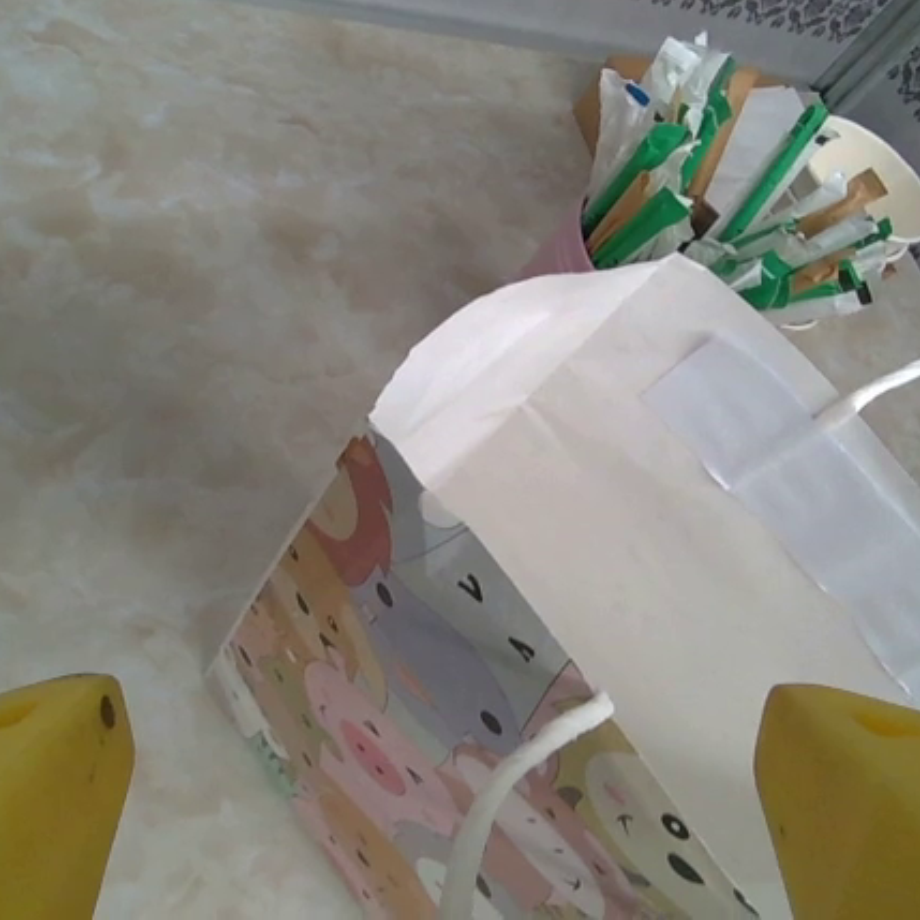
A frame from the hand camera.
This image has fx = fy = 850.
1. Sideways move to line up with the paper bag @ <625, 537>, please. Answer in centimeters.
right: 6.4 centimeters
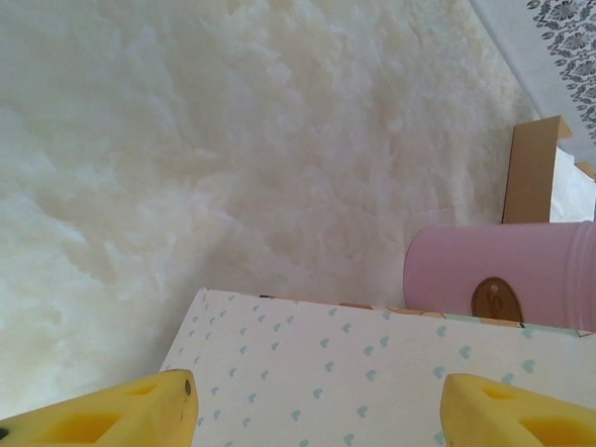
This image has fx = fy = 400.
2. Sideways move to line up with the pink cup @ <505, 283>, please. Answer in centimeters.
right: 14.2 centimeters
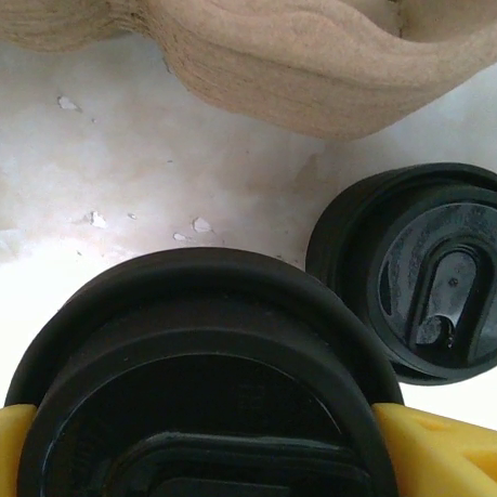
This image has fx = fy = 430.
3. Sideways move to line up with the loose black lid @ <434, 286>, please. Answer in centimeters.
right: 8.6 centimeters
